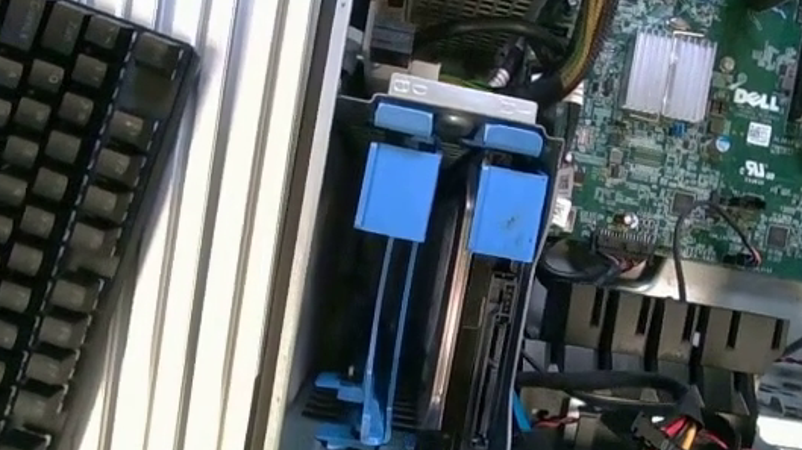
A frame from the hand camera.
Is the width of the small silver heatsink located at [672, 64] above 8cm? no
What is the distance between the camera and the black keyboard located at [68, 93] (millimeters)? 282mm
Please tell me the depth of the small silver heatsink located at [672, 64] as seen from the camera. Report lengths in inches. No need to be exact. 12in
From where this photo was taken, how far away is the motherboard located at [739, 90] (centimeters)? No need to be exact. 33cm
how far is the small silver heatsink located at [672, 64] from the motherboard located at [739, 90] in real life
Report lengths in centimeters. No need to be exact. 4cm
